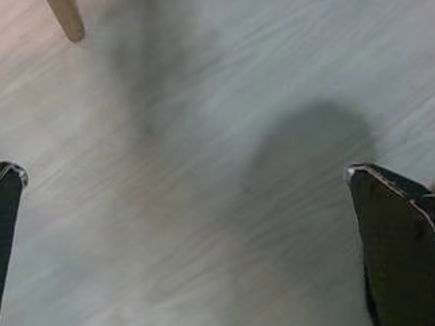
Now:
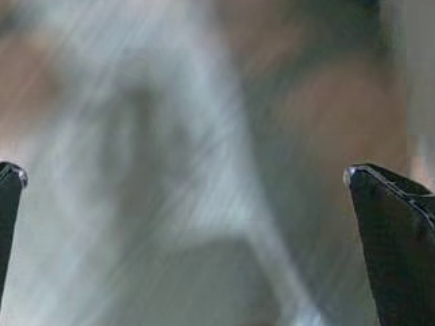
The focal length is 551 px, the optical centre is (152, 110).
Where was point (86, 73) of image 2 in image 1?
out of view
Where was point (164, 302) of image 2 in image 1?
[235, 110]
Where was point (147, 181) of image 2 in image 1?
[254, 8]
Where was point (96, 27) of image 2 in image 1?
out of view
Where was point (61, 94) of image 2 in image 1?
out of view
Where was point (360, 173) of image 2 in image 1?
on the gripper
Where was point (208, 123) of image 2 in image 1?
out of view
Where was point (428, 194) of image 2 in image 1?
on the gripper
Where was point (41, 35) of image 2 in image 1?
out of view
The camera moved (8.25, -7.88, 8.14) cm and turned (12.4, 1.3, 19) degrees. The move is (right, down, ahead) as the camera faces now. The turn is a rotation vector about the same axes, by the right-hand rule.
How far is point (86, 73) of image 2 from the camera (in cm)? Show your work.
Match in image 1: out of view, so can't triangulate
Estimated depth ≈ 56.3 cm
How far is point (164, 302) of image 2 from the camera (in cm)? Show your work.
Match in image 1: (235, 110)
Lens distortion: small
Without the rotation = (235, 110) rotated by (-12.4, -1.3, -19) degrees = (239, 203)
Shift in y = 203 - 302 = -99 px
Pixels from centre = 203 - 110 = 93 px
Depth = (focal length * move down - pixels from centre * move ahead) / shift = (551 * (-7.88) - 93 * 8.14) / (-99) = (-4341.88 - 757.02) / (-99) = -5098.9 / (-99) = 51.5 cm
